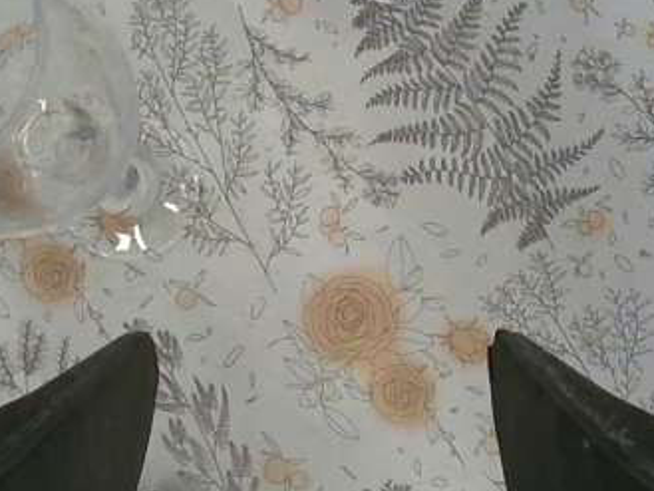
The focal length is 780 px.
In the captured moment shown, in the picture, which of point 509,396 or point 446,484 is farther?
point 446,484

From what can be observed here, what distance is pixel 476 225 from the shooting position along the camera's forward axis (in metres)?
0.368

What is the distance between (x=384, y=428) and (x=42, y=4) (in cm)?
24.5

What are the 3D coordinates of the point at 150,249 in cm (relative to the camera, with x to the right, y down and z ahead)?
(-8.3, 0.2, 36.6)

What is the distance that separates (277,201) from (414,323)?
86 millimetres

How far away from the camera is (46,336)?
363 mm

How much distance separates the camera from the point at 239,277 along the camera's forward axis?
1.200 ft

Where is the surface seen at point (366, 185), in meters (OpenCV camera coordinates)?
(0.019, -0.028, 0.370)

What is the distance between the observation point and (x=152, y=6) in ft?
1.237

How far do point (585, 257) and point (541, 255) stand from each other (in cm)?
2.1

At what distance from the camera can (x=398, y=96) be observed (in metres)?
0.374

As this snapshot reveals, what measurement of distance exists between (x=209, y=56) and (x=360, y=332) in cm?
15.0

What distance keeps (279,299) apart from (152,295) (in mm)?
59

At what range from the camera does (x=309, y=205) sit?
1.210ft

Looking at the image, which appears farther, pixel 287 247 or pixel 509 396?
pixel 287 247

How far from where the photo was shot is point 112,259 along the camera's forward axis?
36.6 cm

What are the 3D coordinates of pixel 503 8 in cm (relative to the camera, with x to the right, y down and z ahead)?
(8.6, -11.5, 37.8)

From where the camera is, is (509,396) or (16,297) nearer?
(509,396)

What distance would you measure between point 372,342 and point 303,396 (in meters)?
0.041

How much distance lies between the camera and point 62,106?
193 millimetres

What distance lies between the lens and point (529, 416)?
0.396 feet
